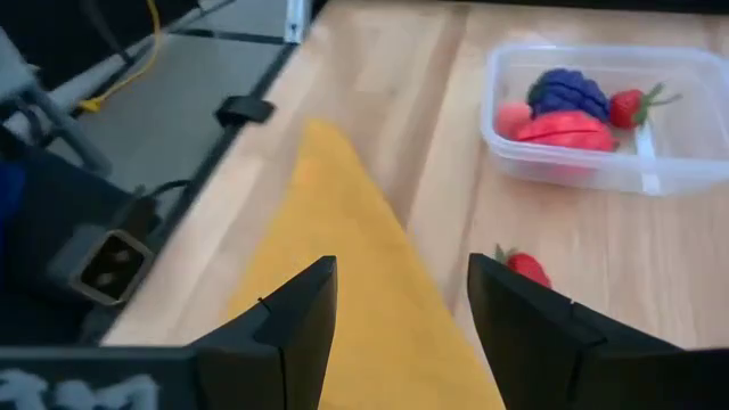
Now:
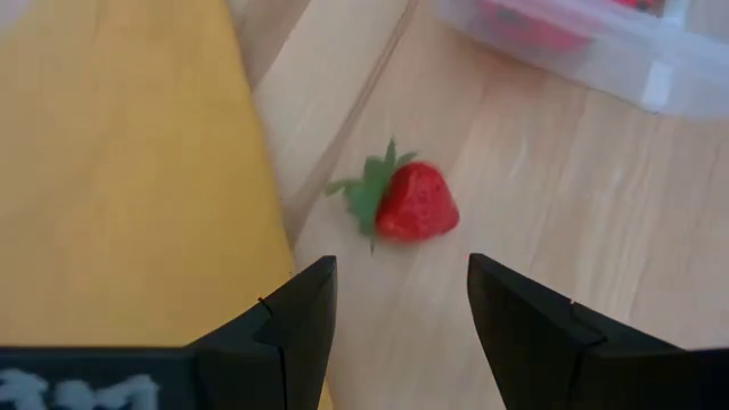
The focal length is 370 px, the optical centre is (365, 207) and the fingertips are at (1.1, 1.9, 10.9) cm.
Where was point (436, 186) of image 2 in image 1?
[533, 265]
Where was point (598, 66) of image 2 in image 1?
[607, 180]
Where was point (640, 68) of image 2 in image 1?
[633, 176]
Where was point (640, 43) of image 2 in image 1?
[624, 167]
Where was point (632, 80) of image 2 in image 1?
[632, 183]
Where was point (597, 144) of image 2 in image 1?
[625, 223]
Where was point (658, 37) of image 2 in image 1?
[638, 162]
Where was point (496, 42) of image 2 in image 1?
[539, 178]
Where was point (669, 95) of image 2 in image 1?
[660, 187]
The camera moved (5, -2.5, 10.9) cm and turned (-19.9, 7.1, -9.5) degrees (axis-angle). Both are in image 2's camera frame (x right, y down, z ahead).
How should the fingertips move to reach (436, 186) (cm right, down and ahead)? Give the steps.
In image 1: (533, 265)
Lens distortion: small
With the camera's turn undone = (533, 265) rotated by (19.9, -7.1, 9.5) degrees = (479, 158)
Shift in x = 479 - 436 = 43 px
Pixels from centre = 479 - 365 = 114 px
Depth = (focal length * move right - pixels from centre * move ahead) / shift = (370 * 5 - 114 * 10.9) / 43 = (1850 - 1242.6) / 43 = 607.4 / 43 = 14.1 cm
Right of the camera = (x - centre x) * depth / focal length = (436 - 365) * 14.1 / 370 = 2.7 cm
Down from the camera = (y - centre y) * depth / focal length = (186 - 207) * 14.1 / 370 = -0.8 cm
Offset = (right, down, depth) - fingertips = (2.7, -0.8, 14.1) - (1.1, 1.9, 10.9) = (1.6, -2.7, 3.2) cm
Would the fingertips close on that exact spot? no
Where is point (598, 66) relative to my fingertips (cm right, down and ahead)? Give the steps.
In image 1: (607, 180)
Lens distortion: small
With the camera's turn undone = (607, 180) rotated by (19.9, -7.1, 9.5) degrees = (571, 88)
Shift in x = 571 - 598 = -27 px
Pixels from centre = 571 - 365 = 206 px
Depth = (focal length * move right - pixels from centre * move ahead) / shift = (370 * 5 - 206 * 10.9) / (-27) = (1850 - 2245.4) / (-27) = -395.4 / (-27) = 14.6 cm
Right of the camera: about 9.4 cm
Down from the camera: about -5.6 cm
Offset = (right, down, depth) - fingertips = (9.4, -5.6, 14.6) - (1.1, 1.9, 10.9) = (8.3, -7.5, 3.7) cm
Would the fingertips close on that exact spot? no
